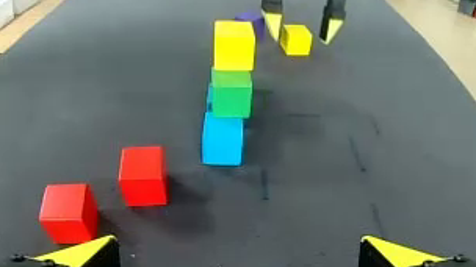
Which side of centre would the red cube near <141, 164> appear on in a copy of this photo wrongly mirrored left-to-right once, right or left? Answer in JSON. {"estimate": "right"}
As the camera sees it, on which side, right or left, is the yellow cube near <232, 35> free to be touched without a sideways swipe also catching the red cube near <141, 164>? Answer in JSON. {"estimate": "right"}
